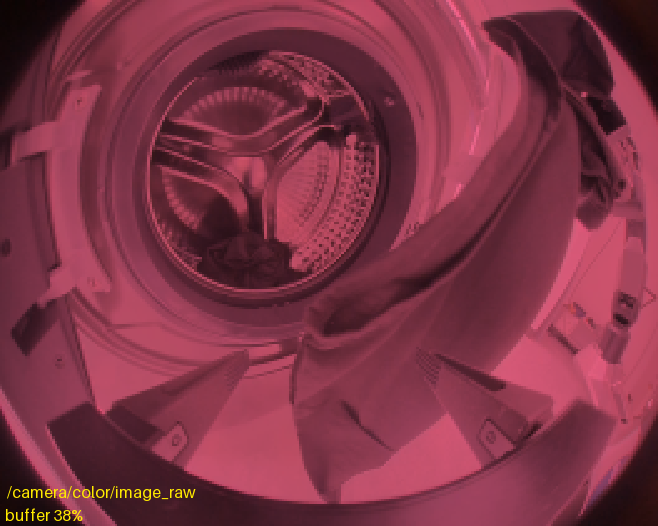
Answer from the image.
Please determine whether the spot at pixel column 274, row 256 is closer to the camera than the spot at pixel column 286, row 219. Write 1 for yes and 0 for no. 1
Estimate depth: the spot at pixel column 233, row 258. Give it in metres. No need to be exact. approx. 0.26 meters
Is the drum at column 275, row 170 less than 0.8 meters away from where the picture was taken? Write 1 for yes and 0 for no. 1
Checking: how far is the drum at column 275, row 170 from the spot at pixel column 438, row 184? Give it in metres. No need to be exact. approx. 0.32 meters
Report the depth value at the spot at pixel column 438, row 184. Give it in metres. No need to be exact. approx. 0.24 meters
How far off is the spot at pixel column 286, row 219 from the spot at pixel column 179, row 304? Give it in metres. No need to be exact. approx. 0.37 meters
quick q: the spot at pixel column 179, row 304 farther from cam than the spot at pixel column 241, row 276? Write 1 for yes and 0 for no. 0
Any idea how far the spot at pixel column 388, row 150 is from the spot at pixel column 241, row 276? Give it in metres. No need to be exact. approx. 0.30 meters
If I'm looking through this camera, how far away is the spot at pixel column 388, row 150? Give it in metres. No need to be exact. approx. 0.21 meters
